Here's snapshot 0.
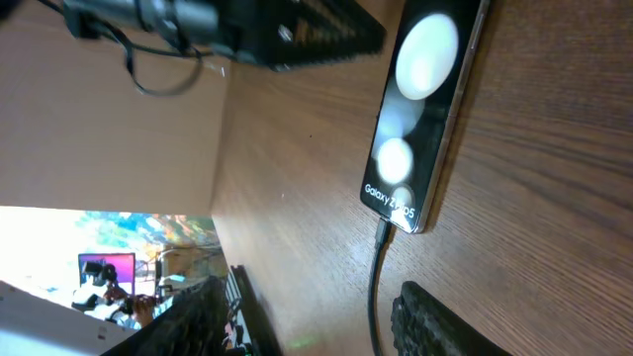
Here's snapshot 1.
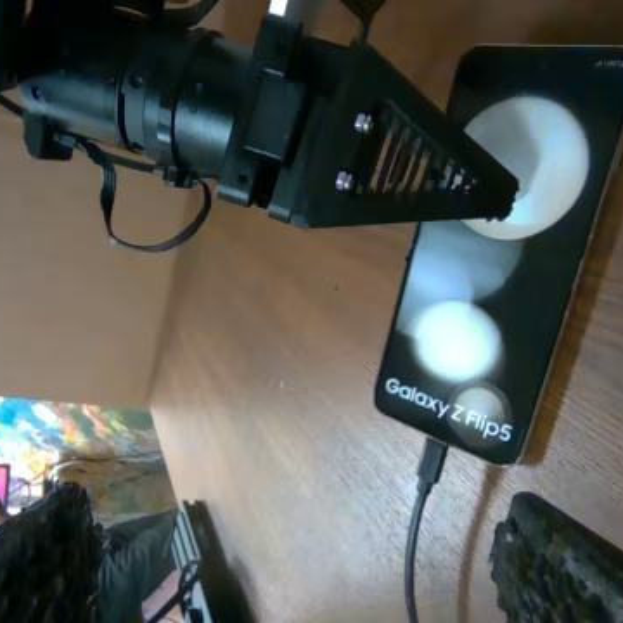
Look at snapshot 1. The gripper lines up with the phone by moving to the right.
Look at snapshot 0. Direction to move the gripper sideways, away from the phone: left.
